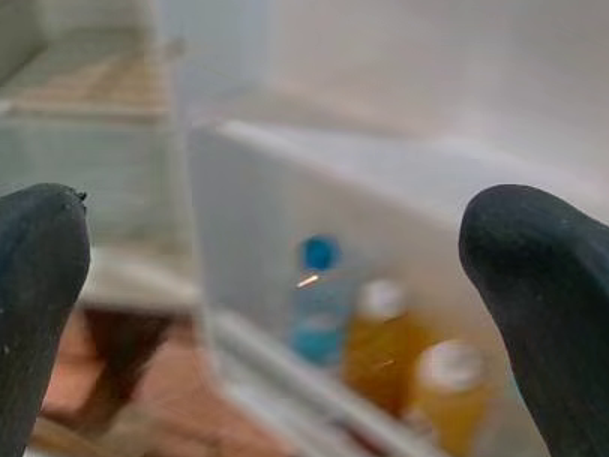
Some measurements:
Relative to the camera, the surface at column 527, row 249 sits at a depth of 0.088 m.
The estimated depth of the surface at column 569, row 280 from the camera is 0.080 m.
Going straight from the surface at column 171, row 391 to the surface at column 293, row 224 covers 0.351 m.
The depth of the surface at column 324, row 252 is 0.525 m.
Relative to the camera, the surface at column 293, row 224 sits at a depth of 0.570 m.
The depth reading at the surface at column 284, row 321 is 0.617 m.
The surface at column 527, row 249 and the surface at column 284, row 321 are 0.539 m apart.
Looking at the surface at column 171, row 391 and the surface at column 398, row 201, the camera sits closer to the surface at column 398, row 201.
